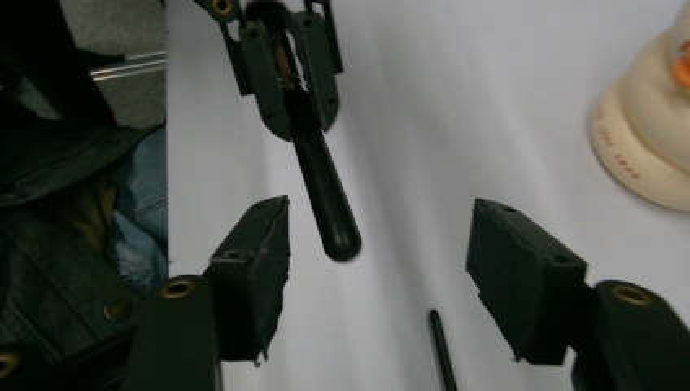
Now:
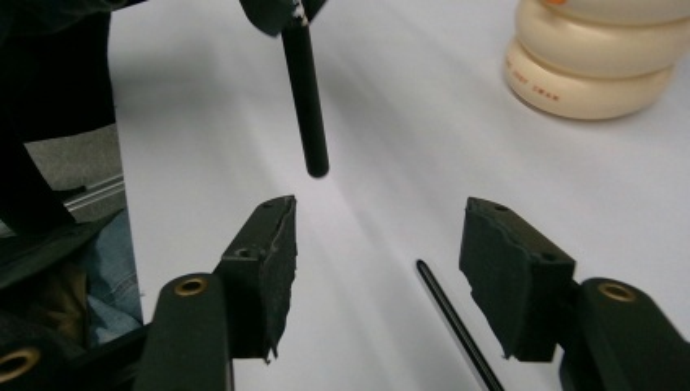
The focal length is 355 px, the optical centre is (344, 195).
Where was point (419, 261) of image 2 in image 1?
[432, 311]
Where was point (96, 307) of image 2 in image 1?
[121, 222]
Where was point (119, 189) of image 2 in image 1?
[157, 68]
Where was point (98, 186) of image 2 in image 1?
[137, 59]
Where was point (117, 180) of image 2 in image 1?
[156, 57]
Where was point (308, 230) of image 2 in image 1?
hidden
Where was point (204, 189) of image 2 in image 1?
[241, 159]
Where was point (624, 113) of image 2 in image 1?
out of view
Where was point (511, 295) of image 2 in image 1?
on the gripper
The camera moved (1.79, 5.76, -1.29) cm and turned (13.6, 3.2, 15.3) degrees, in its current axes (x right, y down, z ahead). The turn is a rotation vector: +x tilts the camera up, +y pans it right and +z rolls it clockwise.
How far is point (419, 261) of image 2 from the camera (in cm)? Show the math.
In image 1: (432, 311)
Lens distortion: small
Without the rotation = (432, 311) rotated by (-13.6, -3.2, -15.3) degrees = (461, 382)
Parallax in y = 382 - 261 = 121 px
Pixels from centre = 382 - 195 = 187 px
Depth = (focal length * move down - pixels from centre * move ahead) / parallax = (355 * 5.76 - 187 * (-1.29)) / 121 = (2044.8 - (-241.23)) / 121 = 2286.03 / 121 = 18.9 cm
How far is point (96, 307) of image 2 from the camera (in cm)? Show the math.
In image 1: (121, 222)
Lens distortion: small
Without the rotation = (121, 222) rotated by (-13.6, -3.2, -15.3) degrees = (104, 381)
Parallax in y = 381 - 307 = 74 px
Pixels from centre = 381 - 195 = 186 px
Depth = (focal length * move down - pixels from centre * move ahead) / parallax = (355 * 5.76 - 186 * (-1.29)) / 74 = (2044.8 - (-239.94)) / 74 = 2284.74 / 74 = 30.9 cm
